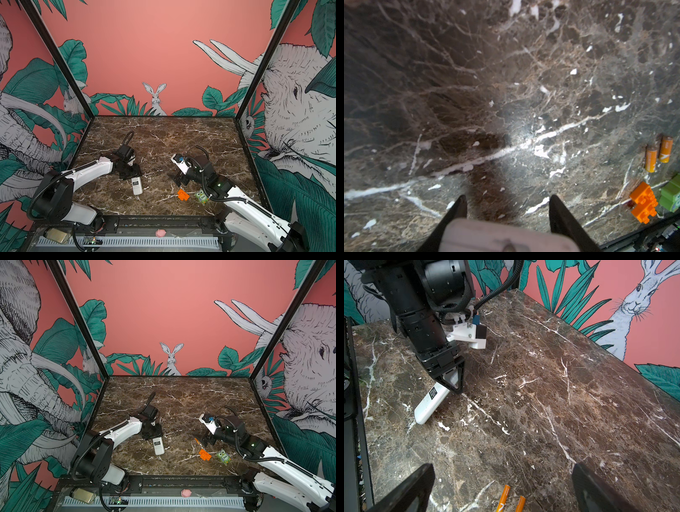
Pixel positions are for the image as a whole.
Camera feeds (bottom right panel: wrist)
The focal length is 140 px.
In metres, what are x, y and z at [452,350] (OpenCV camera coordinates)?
(-0.101, -0.055, 0.231)

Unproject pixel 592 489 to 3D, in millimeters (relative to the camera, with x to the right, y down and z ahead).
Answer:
(39, 48, 71)

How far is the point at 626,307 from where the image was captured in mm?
479

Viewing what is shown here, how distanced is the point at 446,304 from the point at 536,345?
343 mm

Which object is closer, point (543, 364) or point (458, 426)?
point (458, 426)

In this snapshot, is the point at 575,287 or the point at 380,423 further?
the point at 575,287

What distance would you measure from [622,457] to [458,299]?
41.9 cm

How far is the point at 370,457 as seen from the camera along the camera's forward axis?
0.243m

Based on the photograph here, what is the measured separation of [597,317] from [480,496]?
0.634 m

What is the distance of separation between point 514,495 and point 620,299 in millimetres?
600

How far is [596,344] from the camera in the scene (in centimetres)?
54.4

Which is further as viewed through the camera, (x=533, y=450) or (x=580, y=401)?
(x=580, y=401)

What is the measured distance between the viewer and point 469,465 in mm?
261

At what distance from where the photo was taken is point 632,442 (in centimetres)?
33.6

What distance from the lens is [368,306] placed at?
0.481m

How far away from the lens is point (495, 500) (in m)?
0.237

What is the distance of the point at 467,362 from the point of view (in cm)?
41.2
